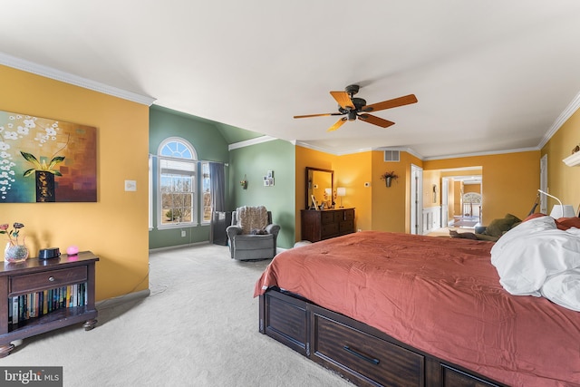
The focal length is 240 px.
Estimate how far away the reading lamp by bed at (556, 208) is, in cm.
238.1
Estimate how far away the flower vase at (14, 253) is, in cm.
215.2
